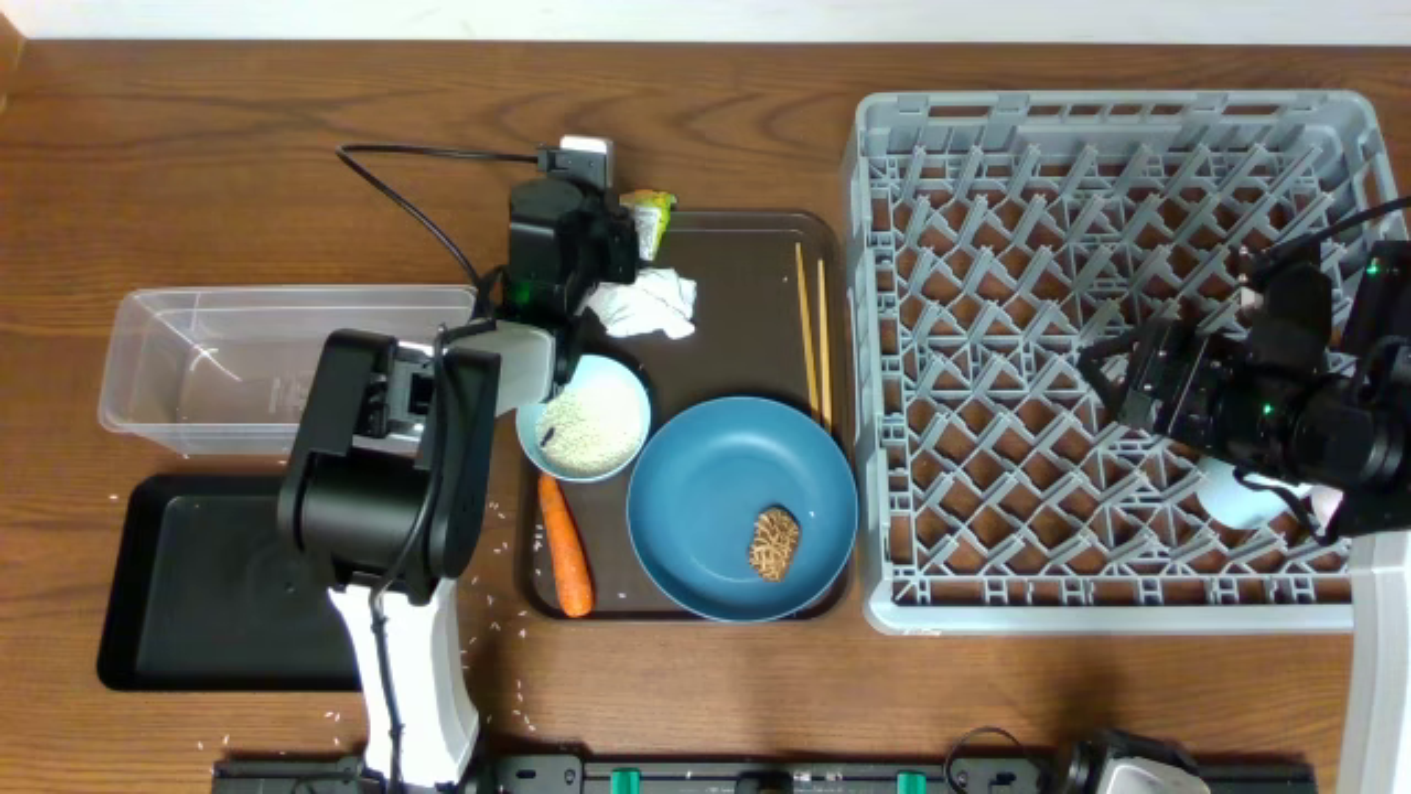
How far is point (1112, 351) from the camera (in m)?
0.636
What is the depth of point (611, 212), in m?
0.875
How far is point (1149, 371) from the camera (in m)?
0.585
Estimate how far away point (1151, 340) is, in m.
0.586
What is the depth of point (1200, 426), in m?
0.578
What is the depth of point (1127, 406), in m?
0.593
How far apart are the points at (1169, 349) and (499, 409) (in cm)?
41.3
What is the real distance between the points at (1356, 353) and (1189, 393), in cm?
9.0
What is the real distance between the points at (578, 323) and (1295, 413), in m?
0.490
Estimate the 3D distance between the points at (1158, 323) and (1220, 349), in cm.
3.6
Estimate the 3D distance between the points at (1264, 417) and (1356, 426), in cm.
10.2
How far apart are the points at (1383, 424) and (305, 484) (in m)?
0.512
